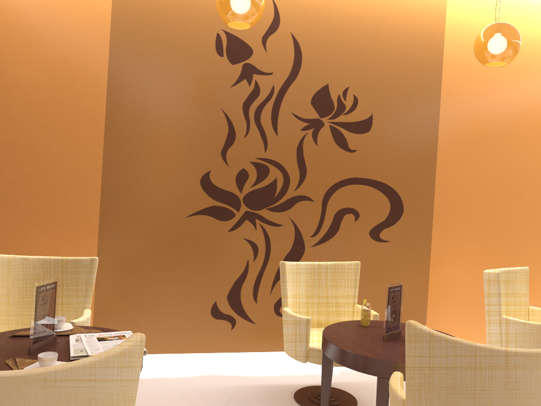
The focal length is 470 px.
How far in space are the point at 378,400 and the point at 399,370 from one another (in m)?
0.20

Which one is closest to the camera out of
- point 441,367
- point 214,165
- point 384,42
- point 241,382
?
point 441,367

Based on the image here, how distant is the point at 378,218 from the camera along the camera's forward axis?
447cm

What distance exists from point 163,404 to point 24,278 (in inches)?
50.9

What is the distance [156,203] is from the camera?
13.0 ft

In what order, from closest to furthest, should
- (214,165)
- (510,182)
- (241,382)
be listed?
(241,382) → (214,165) → (510,182)

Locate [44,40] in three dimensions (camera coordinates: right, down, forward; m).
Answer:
(-1.80, -1.30, 3.74)

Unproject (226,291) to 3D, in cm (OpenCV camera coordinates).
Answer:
(-39, 78, 413)

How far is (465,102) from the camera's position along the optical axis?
184 inches

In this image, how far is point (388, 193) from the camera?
4.49 metres

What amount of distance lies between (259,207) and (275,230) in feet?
0.85

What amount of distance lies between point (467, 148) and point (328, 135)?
1.48m

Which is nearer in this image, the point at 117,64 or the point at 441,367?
the point at 441,367

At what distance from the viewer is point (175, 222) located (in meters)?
4.01

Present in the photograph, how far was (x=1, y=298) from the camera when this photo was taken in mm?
3082

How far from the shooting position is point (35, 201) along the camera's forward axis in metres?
3.75

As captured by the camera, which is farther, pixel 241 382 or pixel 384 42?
pixel 384 42

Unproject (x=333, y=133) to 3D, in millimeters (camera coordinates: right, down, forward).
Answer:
(580, -644, 4340)

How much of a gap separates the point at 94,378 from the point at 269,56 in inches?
134

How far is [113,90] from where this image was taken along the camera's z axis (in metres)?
3.87

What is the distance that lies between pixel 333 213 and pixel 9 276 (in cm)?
266

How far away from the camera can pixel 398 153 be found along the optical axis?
4502 millimetres

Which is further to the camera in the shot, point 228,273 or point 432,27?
point 432,27
